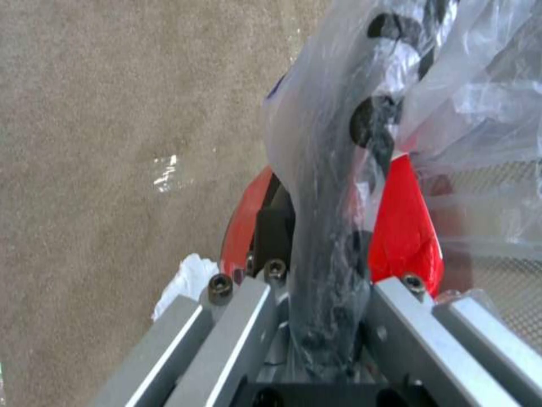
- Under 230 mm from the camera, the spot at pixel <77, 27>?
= Nope.
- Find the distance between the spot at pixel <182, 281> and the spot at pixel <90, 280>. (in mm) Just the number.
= 128
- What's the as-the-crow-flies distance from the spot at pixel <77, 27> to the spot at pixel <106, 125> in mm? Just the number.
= 130
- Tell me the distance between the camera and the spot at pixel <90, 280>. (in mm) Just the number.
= 391
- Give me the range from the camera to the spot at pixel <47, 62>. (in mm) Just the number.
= 414
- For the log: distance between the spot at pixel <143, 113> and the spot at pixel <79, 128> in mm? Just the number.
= 92
